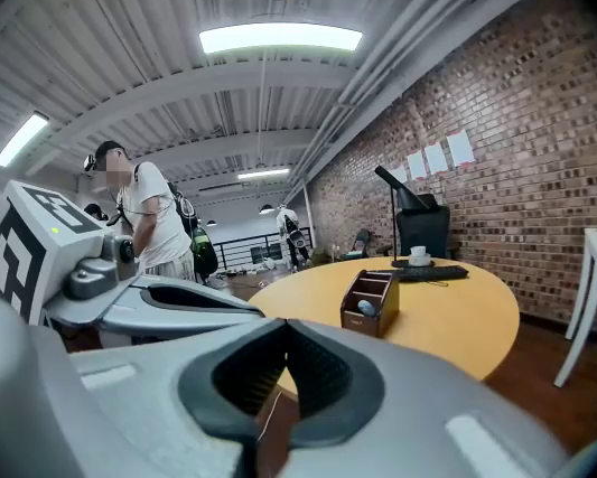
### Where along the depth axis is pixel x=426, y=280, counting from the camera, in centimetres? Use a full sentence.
The range from the camera to pixel x=426, y=280 is 57 cm.

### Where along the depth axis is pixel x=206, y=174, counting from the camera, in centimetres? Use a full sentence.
The range from the camera to pixel x=206, y=174 is 422 cm.

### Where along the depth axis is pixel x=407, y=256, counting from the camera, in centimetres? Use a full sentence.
The range from the camera to pixel x=407, y=256 is 94 cm.

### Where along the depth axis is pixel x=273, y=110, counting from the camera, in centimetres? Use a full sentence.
The range from the camera to pixel x=273, y=110 is 237 cm.

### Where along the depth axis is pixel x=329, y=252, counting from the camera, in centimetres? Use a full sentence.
The range from the camera to pixel x=329, y=252 is 465 cm.

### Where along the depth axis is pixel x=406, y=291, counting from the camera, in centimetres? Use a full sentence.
The range from the camera to pixel x=406, y=291 is 54 cm.

